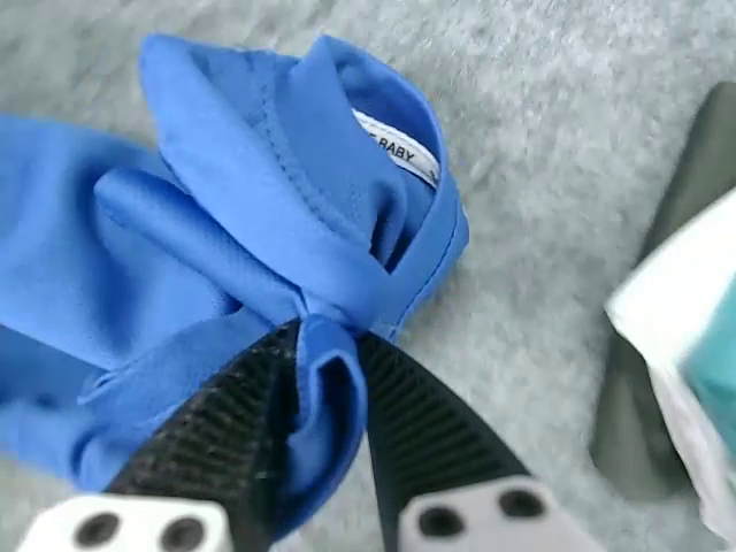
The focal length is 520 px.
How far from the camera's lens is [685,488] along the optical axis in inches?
9.27

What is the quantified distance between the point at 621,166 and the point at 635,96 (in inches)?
0.98

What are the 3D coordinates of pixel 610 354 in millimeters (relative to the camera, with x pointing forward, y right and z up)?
(213, 101, -35)

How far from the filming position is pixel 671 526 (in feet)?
0.80

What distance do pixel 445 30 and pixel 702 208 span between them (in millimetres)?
112

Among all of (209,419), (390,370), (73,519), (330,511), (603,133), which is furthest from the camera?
(330,511)

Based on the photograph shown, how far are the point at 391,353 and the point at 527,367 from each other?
111mm

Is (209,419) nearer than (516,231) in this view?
Yes

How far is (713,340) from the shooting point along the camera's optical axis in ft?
0.53

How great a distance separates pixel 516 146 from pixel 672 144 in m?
0.06

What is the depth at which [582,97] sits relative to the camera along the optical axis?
18.8cm

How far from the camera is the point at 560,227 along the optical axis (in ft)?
0.66

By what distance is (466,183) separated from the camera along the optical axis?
19.4cm

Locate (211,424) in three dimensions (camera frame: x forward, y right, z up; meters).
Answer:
(0.096, -0.027, -0.028)

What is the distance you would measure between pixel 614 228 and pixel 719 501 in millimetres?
111

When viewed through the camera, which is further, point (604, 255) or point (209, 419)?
point (604, 255)

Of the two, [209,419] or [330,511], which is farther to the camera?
[330,511]

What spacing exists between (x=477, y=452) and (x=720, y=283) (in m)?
0.13

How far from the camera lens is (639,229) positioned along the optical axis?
20.2 cm

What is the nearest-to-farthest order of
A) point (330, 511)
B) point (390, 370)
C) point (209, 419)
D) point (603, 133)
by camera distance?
point (209, 419) → point (390, 370) → point (603, 133) → point (330, 511)

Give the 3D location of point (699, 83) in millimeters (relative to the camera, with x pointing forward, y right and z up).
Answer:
(189, 122, 67)

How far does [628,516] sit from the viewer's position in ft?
0.79

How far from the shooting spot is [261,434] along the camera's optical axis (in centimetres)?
9.6
